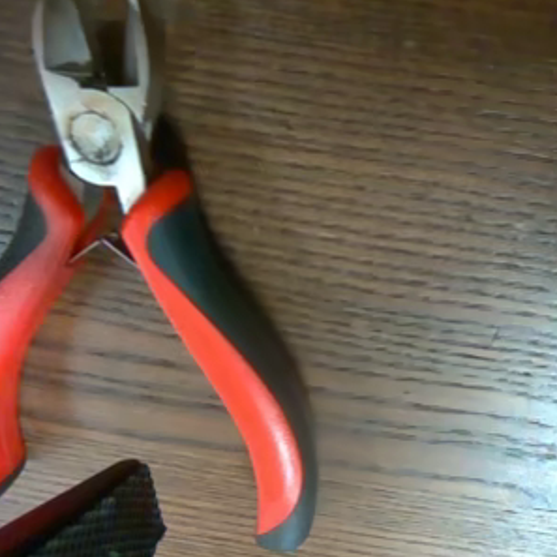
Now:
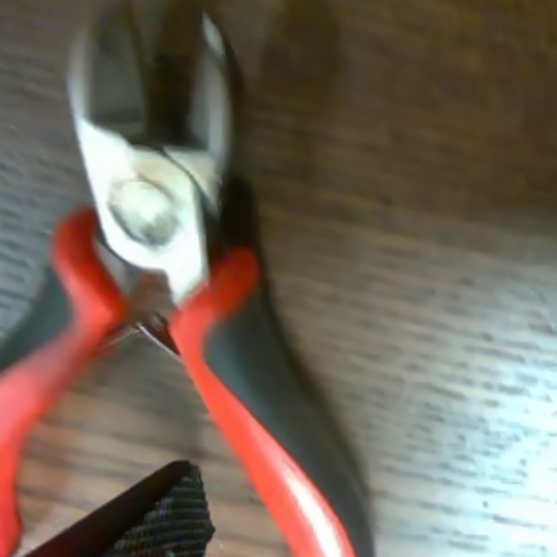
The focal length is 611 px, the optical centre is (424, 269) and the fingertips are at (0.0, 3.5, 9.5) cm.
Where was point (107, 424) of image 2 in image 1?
[90, 343]
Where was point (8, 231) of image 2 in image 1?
out of view
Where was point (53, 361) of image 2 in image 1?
[35, 271]
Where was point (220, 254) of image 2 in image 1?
[158, 174]
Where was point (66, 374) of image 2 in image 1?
[47, 285]
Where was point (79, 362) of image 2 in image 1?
[55, 275]
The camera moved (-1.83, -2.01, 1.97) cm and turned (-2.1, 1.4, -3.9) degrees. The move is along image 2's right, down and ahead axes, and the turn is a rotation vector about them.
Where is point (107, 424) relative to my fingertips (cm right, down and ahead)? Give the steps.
In image 1: (90, 343)
Lens distortion: small
With the camera's turn undone = (90, 343) rotated by (2.1, -1.4, 3.9) degrees = (68, 298)
Shift in y = 298 - 424 = -126 px
Pixels from centre = 298 - 269 = 29 px
Depth = (focal length * move down - pixels from centre * move ahead) / shift = (611 * (-2.01) - 29 * 1.97) / (-126) = (-1228.11 - 57.13) / (-126) = -1285.24 / (-126) = 10.2 cm
Right of the camera = (x - centre x) * depth / focal length = (107 - 424) * 10.2 / 611 = -5.3 cm
Down from the camera = (y - centre y) * depth / focal length = (424 - 269) * 10.2 / 611 = 2.6 cm
Offset = (right, down, depth) - fingertips = (-5.3, 2.6, 10.2) - (0.0, 3.5, 9.5) = (-5.3, -0.9, 0.7) cm
Would closing now pinch that exact spot? no
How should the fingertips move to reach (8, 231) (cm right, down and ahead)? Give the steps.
In image 1: out of view, so can't triangulate
Depth by eye: about 8.4 cm
Right of the camera = (x - centre x) * depth / focal length = (8 - 424) * 8.4 / 611 = -5.7 cm
Down from the camera = (y - centre y) * depth / focal length = (231 - 269) * 8.4 / 611 = -0.5 cm
Offset = (right, down, depth) - fingertips = (-5.7, -0.5, 8.4) - (0.0, 3.5, 9.5) = (-5.7, -4.0, -1.1) cm
Would closing now pinch that exact spot? no
